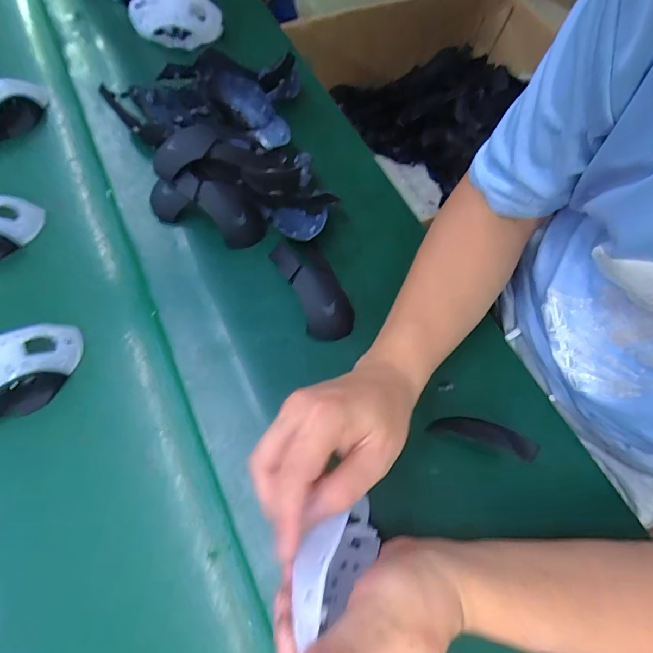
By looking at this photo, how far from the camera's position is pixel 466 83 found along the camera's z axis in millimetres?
714

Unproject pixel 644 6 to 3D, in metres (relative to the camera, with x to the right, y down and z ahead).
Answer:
(0.162, -0.163, 0.194)

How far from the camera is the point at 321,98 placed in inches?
21.12

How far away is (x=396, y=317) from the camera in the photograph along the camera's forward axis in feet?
1.103

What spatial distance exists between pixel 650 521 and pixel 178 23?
0.873 meters

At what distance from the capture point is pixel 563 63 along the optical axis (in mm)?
252

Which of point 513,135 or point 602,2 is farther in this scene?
point 513,135

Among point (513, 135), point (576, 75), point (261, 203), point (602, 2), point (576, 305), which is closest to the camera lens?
point (602, 2)

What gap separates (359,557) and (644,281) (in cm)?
27.7

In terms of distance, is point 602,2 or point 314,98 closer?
point 602,2

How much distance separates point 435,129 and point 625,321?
21.57 inches

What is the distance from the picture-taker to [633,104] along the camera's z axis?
0.216 m

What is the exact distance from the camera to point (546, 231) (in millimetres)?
367

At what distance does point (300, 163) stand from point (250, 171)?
2.17 inches

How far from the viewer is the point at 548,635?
238 millimetres

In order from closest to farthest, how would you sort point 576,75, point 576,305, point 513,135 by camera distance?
point 576,75 → point 513,135 → point 576,305

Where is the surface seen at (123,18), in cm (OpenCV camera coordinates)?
(-34.2, -51.9, 64.2)

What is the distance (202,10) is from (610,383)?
0.707m

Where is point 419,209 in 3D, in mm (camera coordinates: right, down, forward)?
(170, -213, 696)

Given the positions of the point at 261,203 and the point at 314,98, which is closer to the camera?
the point at 261,203

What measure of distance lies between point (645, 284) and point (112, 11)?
2.839ft

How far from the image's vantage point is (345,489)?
0.238 metres

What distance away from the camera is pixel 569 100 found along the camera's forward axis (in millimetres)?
246
